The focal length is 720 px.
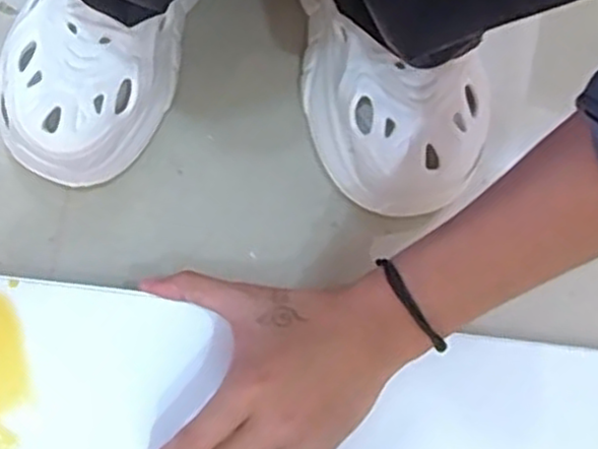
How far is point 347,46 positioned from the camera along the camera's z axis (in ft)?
1.554

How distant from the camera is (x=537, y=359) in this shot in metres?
0.464

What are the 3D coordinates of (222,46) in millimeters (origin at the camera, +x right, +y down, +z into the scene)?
(-57, -128, 517)

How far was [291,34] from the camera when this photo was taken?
1.749 feet

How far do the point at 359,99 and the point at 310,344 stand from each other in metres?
0.166

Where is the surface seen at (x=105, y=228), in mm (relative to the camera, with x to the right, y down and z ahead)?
(-125, 2, 449)

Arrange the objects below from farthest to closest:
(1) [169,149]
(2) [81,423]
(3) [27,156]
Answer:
(1) [169,149], (3) [27,156], (2) [81,423]

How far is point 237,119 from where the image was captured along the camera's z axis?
1.638 ft

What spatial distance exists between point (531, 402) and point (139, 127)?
0.925 feet

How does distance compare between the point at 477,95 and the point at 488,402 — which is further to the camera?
the point at 477,95

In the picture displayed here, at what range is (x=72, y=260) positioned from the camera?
1.422ft

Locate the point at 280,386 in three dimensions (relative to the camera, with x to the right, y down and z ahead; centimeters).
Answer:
(-1.1, 8.2, 37.0)

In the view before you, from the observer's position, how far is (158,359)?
406 millimetres

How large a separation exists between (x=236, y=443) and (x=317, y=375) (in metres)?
0.054

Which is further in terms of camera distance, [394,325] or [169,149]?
[169,149]

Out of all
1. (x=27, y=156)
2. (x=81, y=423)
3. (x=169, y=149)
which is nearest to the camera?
(x=81, y=423)

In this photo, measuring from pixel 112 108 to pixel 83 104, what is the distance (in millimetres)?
18

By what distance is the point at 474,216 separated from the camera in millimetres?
377

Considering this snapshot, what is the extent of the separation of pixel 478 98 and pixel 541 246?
0.499 feet

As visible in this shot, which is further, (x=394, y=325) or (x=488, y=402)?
(x=488, y=402)

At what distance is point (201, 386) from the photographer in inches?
15.92

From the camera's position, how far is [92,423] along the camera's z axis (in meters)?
0.387

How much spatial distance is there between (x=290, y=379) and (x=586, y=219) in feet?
0.501
